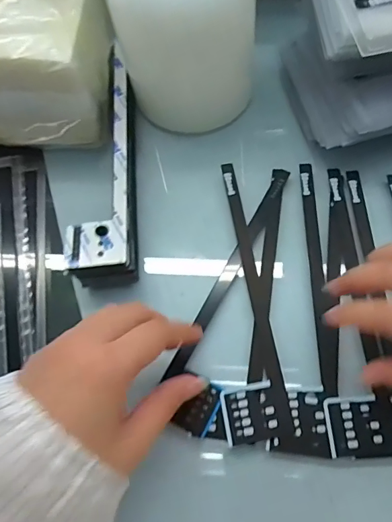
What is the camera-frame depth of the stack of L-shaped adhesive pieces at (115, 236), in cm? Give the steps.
Opposite edges: (115, 42), (120, 285)
True size across the view ≈ 20.3 cm
Apparent size = √((120 − 115)² + (285 − 42)²) = 243 px
Focal length ≈ 440 px
Distance = focal length × true size ÷ apparent size = 440 × 20.3 ÷ 243 = 36.8 cm
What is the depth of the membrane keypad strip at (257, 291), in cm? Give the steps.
Opposite edges: (222, 164), (274, 437)
True size across the view ≈ 21.1 cm
Apparent size = √((274 − 222)² + (437 − 164)²) = 278 px
Distance = focal length × true size ÷ apparent size = 440 × 21.1 ÷ 278 = 33.4 cm
